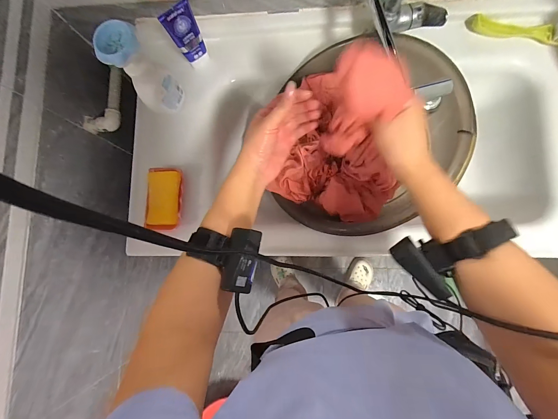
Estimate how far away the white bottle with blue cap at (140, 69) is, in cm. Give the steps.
Edges: (98, 25), (180, 107)
Physical size ≈ 21.4 cm
Apparent size = √((180 − 98)² + (107 − 25)²) = 116 px
Focal length ≈ 280 px
Depth = focal length × physical size / apparent size = 280 × 21.4 / 116 = 51.7 cm
